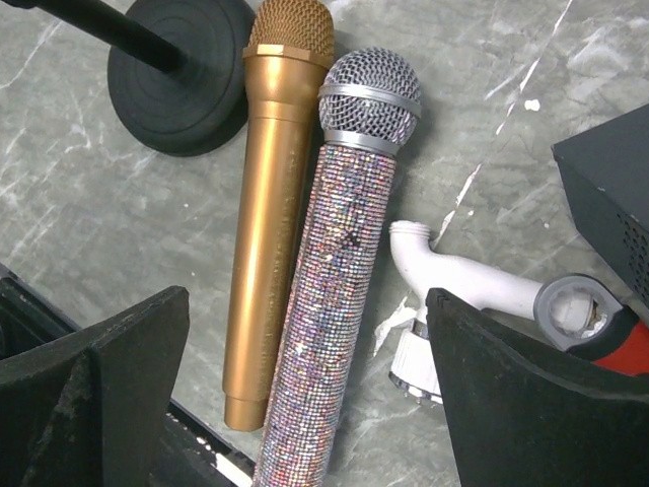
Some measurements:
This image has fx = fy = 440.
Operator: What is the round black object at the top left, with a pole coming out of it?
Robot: A round stand base
Operator: If the hand keeps moving straight where it points, how far until the fingertips are level with the glitter microphone at column 336, row 274 in centimeters? No need to be exact.
Robot: 4 cm
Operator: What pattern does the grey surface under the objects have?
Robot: Marble-like, with pale veins
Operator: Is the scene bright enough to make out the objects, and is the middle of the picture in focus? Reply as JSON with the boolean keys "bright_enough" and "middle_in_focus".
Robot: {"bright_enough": true, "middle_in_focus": true}
